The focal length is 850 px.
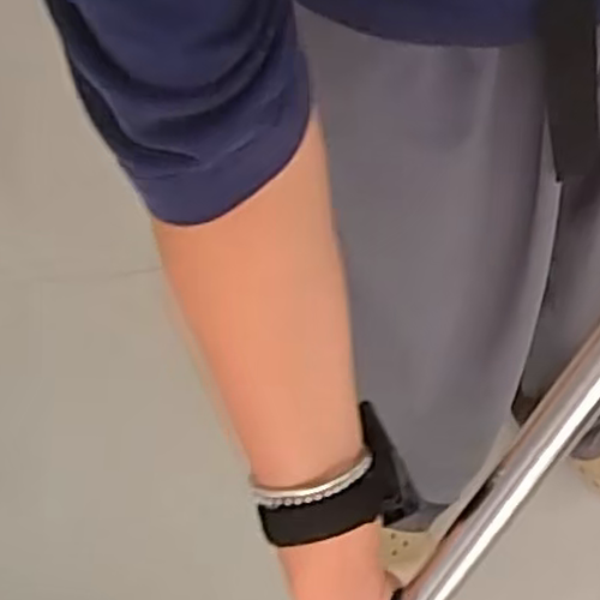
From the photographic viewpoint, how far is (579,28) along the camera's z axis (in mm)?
471

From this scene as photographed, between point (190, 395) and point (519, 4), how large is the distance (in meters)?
1.656

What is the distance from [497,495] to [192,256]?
0.178m

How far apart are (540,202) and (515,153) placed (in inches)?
1.51

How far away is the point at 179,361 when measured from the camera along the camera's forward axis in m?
2.086

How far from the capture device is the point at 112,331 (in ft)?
6.780

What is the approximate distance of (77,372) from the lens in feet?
6.402

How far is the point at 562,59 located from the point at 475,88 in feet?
0.168

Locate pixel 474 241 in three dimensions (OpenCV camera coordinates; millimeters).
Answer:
(139, -45, 676)

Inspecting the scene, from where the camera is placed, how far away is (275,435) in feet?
1.300

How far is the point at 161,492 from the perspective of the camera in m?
1.852

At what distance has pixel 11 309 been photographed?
198.6 cm

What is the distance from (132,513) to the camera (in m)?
1.782

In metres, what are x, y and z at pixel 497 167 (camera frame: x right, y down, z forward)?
(0.144, -0.094, 0.621)

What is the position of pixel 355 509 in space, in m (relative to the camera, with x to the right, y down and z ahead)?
(0.029, 0.111, 0.443)

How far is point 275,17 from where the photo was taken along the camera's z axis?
1.030 feet
